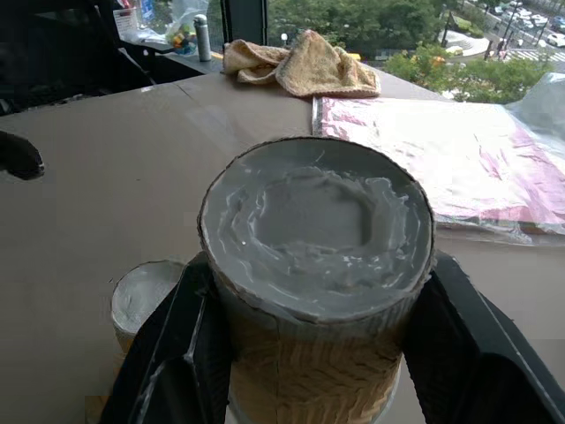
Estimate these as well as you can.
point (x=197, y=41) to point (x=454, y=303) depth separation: 90.4 centimetres.
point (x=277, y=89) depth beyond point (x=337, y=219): 51.8 centimetres.
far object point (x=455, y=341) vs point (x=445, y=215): Point (x=445, y=215).
